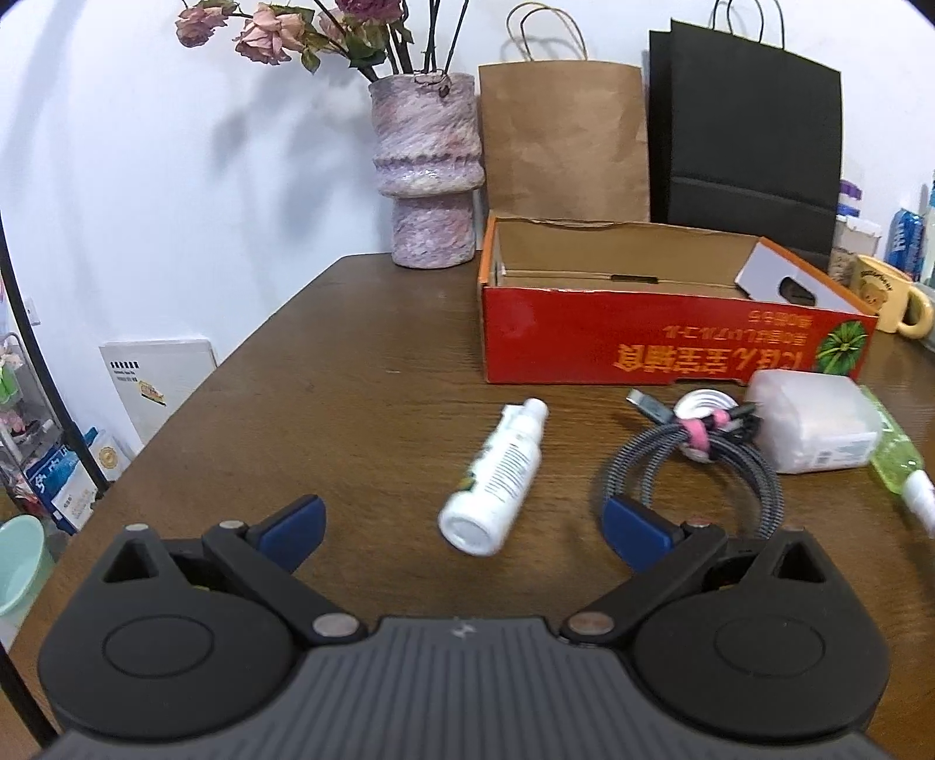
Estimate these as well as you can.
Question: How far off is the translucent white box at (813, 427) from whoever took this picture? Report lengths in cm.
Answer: 18.3 centimetres

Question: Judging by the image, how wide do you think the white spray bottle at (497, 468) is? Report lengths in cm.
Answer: 2.9 centimetres

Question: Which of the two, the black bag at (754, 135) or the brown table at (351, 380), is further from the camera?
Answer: The black bag

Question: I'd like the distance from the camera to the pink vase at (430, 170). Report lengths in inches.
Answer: 17.4 inches

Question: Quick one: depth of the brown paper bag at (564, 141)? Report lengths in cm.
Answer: 45.5 centimetres

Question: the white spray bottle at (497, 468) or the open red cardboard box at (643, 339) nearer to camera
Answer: The white spray bottle

